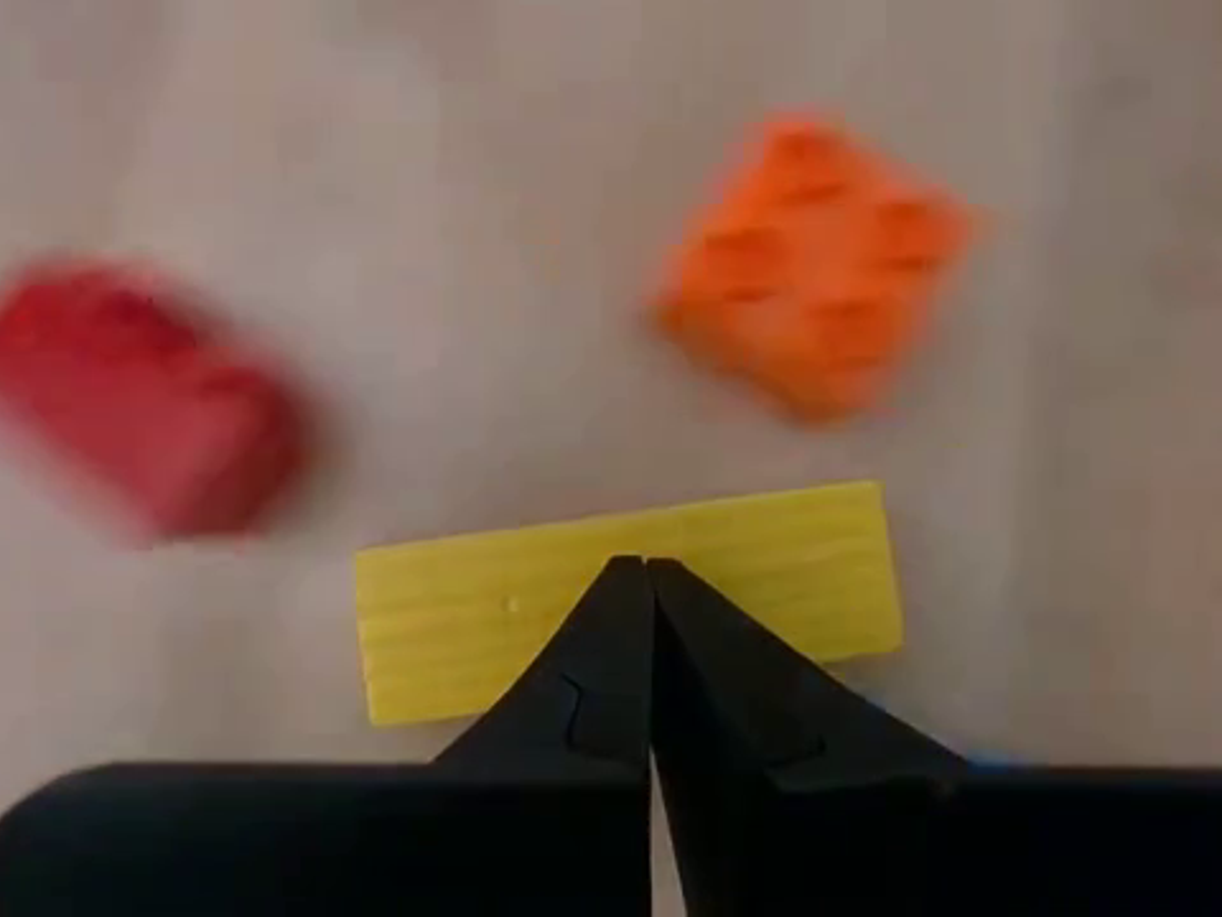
Query: How wide is the orange block at x=823, y=245 where the fingers would close on it?
Result: 3.2cm
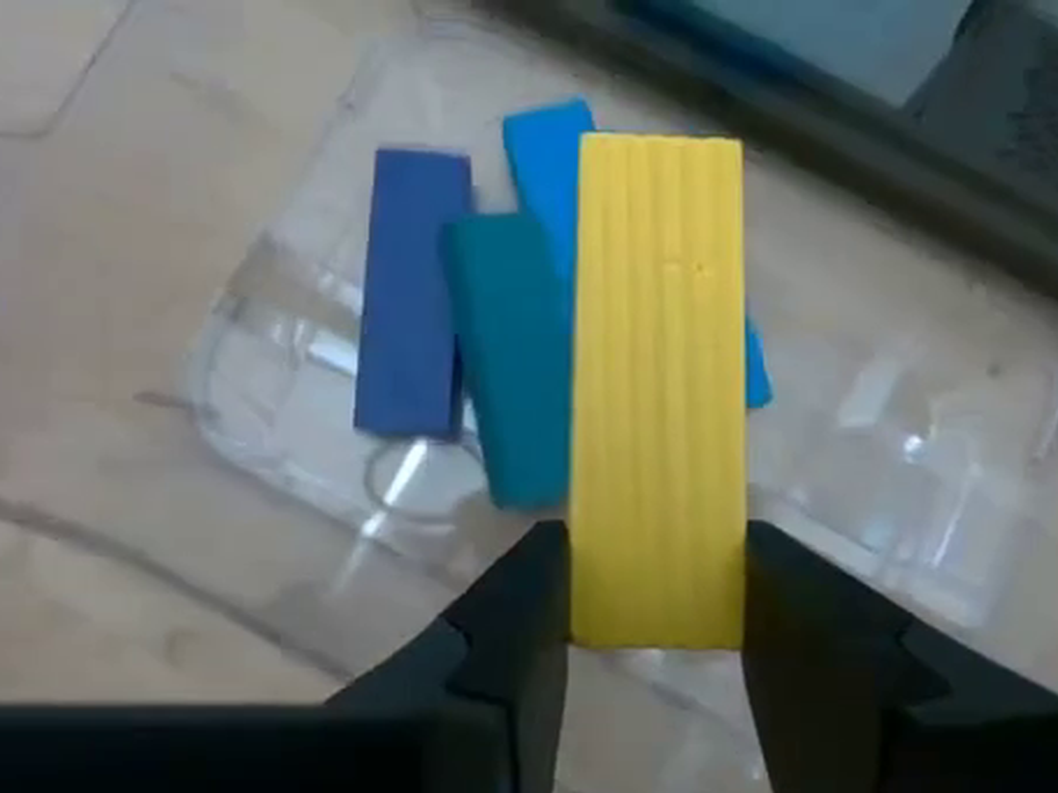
Query: How wide is the long yellow plastic bar at x=657, y=511 where the fingers would close on it?
Result: 2.3cm
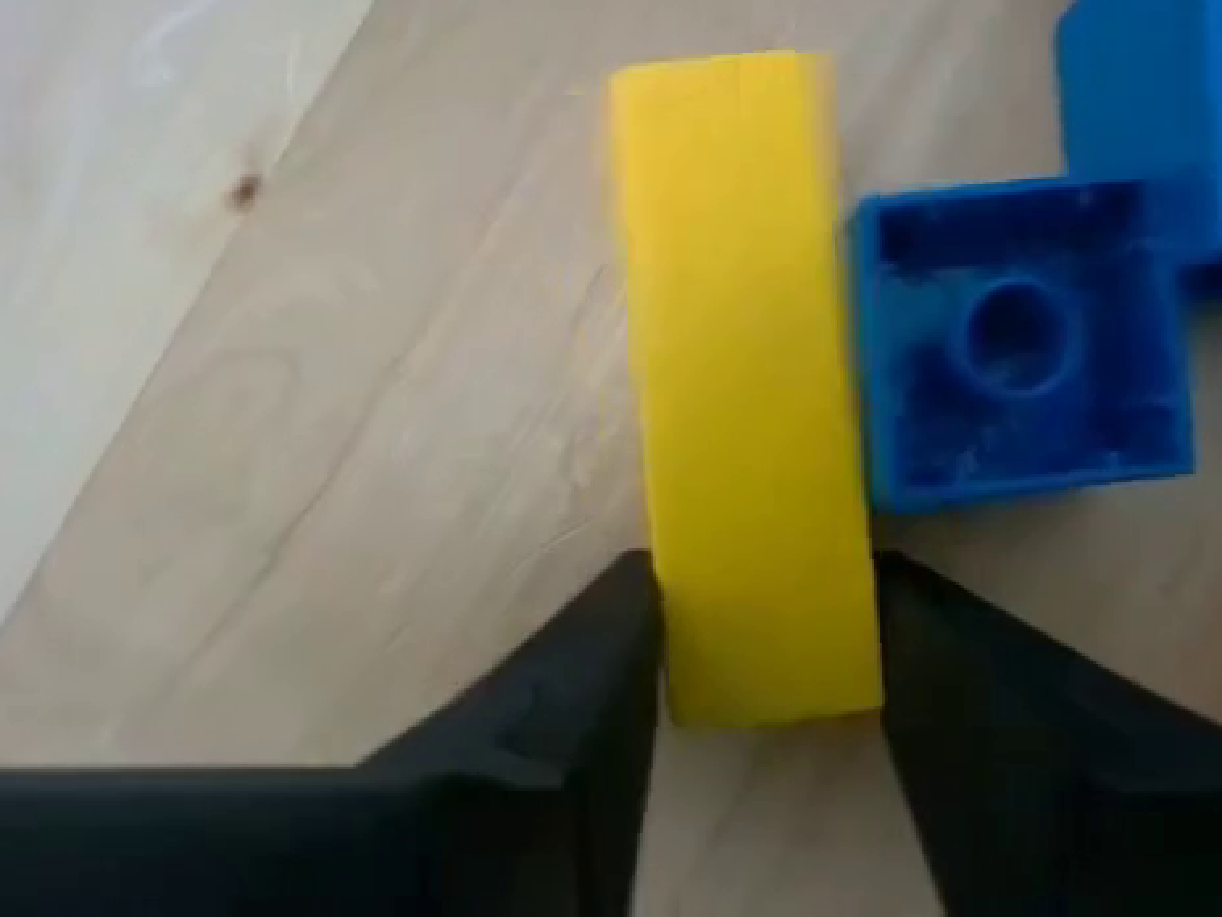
Query: How wide is the yellow block at x=717, y=117 where the fingers would close on it?
Result: 2.3cm
